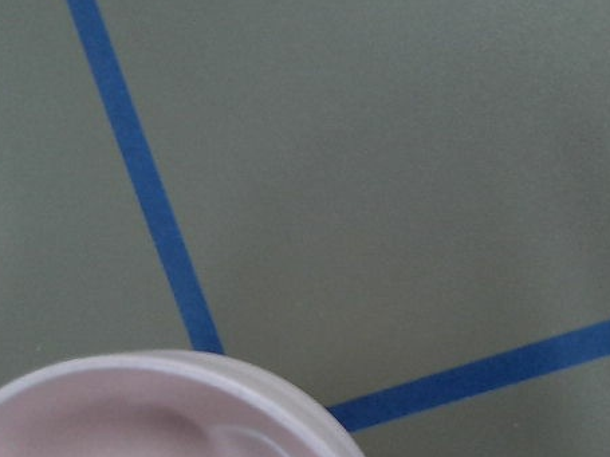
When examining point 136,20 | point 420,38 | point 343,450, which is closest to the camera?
point 343,450

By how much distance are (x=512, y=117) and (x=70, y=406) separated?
152mm

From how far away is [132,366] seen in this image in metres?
0.17

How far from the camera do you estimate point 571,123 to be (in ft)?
0.58

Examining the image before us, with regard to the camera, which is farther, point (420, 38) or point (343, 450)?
point (420, 38)

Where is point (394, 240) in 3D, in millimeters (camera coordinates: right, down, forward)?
(28, 4, 192)

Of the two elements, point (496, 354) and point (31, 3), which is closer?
point (496, 354)

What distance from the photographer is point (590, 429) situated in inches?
7.04

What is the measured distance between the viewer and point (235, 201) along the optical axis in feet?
0.67

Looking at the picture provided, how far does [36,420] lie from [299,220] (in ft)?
0.31

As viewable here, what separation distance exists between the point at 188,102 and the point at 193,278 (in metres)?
0.06

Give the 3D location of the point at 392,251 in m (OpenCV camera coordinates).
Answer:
(0.027, 0.007, 0.192)

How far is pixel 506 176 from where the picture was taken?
0.601ft

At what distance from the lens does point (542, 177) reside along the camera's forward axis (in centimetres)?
18.1

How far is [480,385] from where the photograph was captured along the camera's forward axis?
0.613 feet

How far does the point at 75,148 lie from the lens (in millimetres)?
217

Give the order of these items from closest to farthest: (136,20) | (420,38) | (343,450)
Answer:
(343,450) < (420,38) < (136,20)

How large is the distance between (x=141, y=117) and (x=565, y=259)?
0.14m

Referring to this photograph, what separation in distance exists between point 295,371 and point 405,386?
0.118ft

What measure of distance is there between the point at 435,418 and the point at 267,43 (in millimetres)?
130

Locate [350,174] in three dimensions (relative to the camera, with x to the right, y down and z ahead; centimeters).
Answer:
(1.4, -1.7, 19.5)

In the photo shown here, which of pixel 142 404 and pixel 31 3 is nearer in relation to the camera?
pixel 142 404

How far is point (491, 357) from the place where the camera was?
18.6cm
